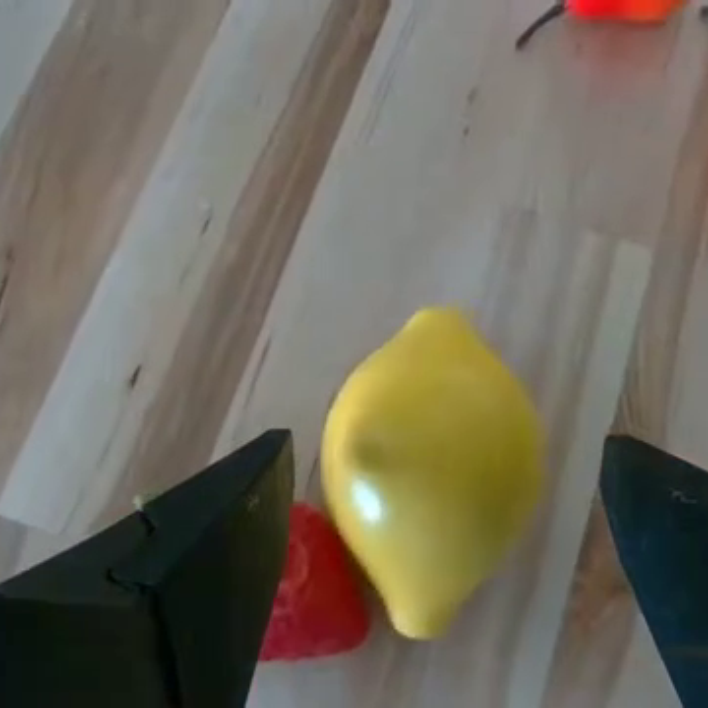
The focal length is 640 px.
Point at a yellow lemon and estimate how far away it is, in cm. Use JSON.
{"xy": [429, 467], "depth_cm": 11.0}
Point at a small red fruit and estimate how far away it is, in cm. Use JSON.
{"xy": [305, 602], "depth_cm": 12.0}
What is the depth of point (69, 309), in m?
0.16
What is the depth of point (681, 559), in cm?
8.2
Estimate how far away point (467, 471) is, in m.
0.11
